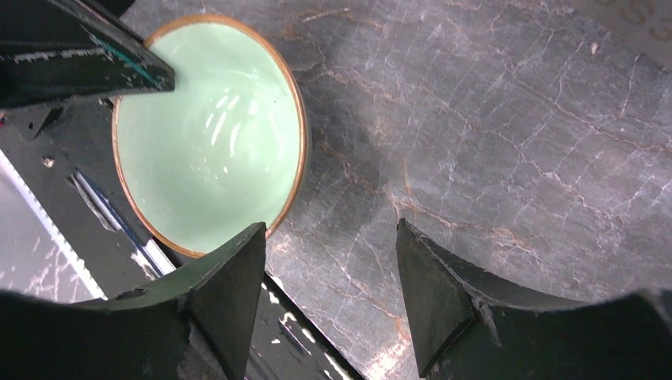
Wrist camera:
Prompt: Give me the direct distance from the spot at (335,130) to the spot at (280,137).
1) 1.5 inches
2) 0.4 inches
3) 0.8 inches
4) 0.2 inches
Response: 1

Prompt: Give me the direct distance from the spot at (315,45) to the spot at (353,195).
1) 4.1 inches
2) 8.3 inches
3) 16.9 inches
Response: 1

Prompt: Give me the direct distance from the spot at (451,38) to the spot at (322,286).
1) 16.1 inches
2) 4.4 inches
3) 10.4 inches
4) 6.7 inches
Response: 4

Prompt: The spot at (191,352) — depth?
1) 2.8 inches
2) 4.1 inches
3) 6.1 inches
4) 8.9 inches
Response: 1

